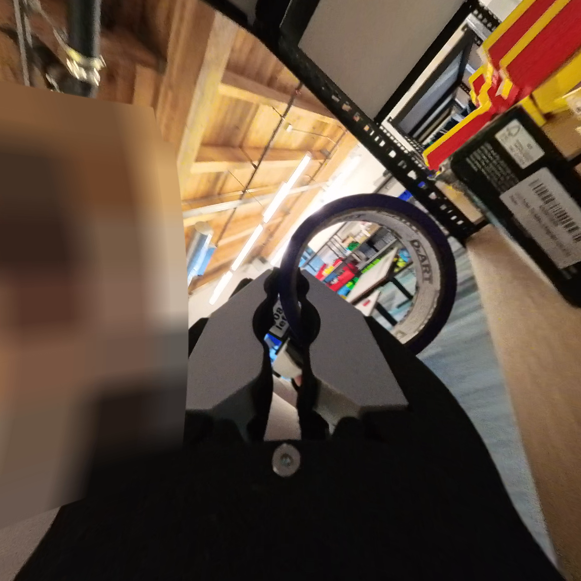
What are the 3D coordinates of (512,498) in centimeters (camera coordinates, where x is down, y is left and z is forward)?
(93.3, -99.5, 109.1)

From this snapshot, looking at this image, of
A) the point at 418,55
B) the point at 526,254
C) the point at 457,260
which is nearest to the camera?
the point at 526,254

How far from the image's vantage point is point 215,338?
85 millimetres

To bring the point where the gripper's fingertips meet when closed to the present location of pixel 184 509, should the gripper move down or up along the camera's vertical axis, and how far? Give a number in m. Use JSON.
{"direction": "down", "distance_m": 0.052}

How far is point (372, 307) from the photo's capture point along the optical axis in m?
2.335

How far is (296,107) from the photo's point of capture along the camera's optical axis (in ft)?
10.881

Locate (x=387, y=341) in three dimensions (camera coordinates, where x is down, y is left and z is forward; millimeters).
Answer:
(18, -34, 84)

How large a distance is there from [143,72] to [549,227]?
274.1 cm

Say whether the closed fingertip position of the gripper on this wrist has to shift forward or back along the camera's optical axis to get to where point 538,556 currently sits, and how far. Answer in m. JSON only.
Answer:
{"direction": "back", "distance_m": 0.112}

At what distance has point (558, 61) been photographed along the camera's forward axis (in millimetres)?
679

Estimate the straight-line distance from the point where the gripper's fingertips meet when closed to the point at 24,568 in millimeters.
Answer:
134

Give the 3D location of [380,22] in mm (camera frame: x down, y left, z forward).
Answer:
(-848, -284, 771)

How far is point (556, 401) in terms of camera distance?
0.142m

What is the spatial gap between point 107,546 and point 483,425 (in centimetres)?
198.4

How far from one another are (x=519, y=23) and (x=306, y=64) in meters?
0.717

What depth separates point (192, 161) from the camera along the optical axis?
2.271 metres

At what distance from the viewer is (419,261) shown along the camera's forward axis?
0.146m

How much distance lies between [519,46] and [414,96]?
1261mm

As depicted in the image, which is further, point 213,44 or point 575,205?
point 213,44

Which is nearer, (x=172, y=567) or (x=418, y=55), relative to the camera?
(x=172, y=567)

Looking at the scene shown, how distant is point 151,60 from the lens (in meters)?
1.685

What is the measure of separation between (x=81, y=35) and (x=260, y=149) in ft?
10.304

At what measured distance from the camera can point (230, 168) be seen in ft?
10.801

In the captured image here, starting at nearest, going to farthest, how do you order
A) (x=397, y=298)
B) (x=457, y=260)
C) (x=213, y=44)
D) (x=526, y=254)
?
(x=526, y=254) → (x=213, y=44) → (x=457, y=260) → (x=397, y=298)

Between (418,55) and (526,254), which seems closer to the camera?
(526,254)

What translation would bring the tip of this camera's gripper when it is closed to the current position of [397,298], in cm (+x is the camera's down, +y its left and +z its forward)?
(16.5, -195.2, 430.5)

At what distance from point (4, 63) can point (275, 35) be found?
2107 millimetres
